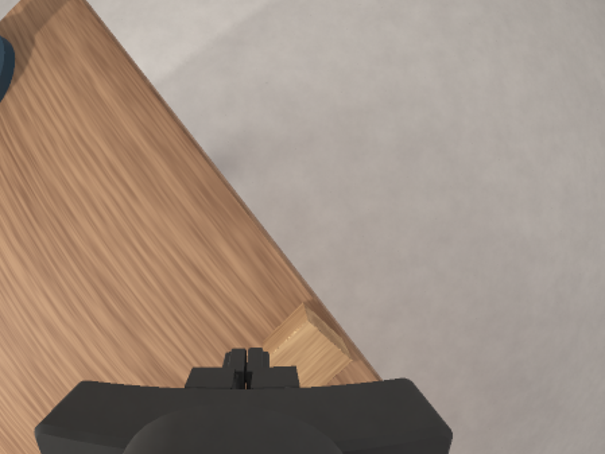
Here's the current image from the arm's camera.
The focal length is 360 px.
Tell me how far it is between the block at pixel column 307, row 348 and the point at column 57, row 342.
approximately 21.6 cm
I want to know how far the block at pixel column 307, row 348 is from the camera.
approximately 21.6 cm
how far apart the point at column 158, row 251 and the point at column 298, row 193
approximately 96.1 cm
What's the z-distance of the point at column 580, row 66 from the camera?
approximately 126.4 cm
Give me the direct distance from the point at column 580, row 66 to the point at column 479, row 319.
approximately 132.3 cm
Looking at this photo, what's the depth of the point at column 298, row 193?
approximately 119.4 cm
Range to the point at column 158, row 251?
approximately 24.7 cm
